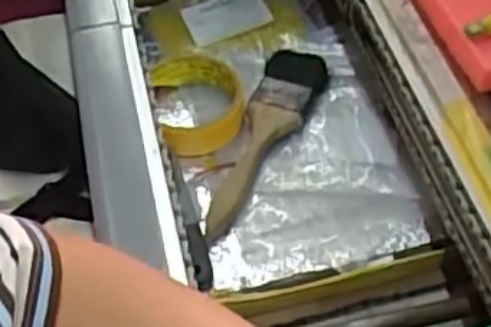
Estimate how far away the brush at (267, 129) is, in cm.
64.9
